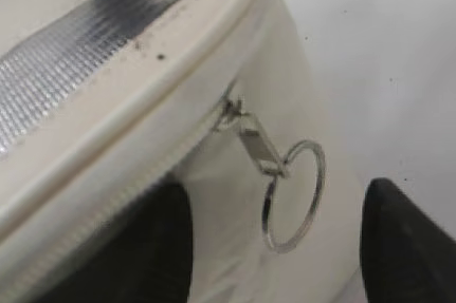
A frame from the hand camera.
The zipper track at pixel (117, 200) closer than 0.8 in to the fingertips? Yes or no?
no

